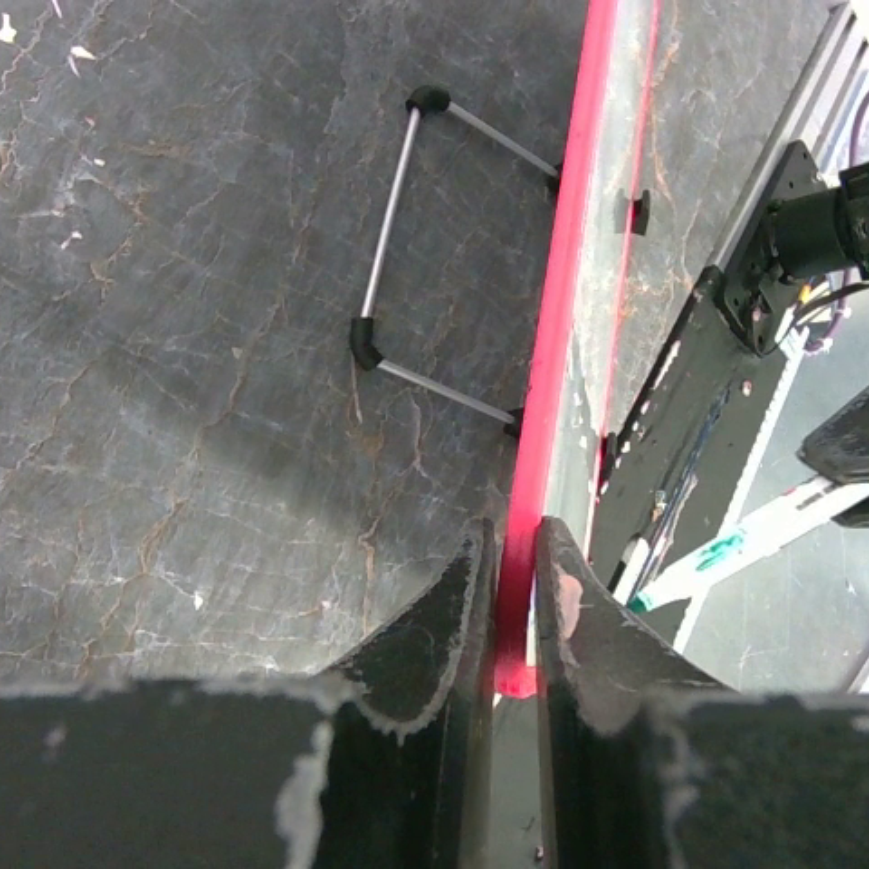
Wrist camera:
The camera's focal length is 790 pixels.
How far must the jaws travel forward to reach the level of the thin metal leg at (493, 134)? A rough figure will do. 13 in along the approach axis.
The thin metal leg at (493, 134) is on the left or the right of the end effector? Left for the thin metal leg at (493, 134).
